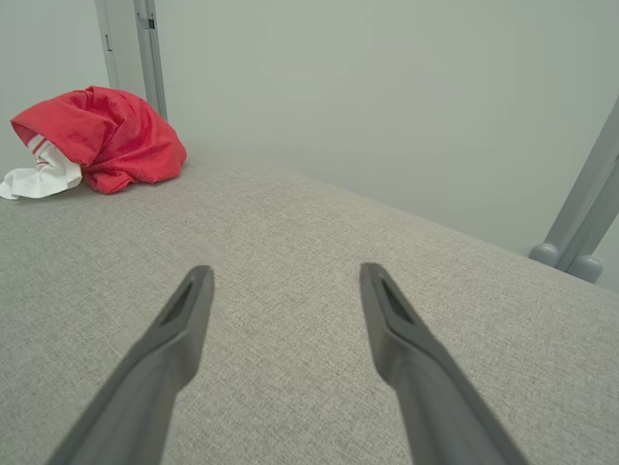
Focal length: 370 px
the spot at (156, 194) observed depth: 37.5 cm.
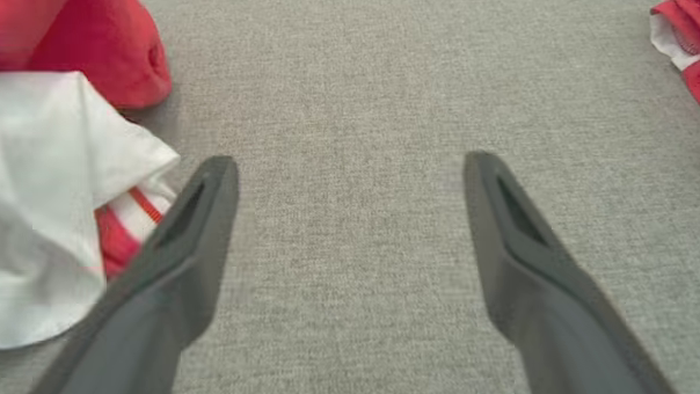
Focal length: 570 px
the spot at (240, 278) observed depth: 18.7 cm.
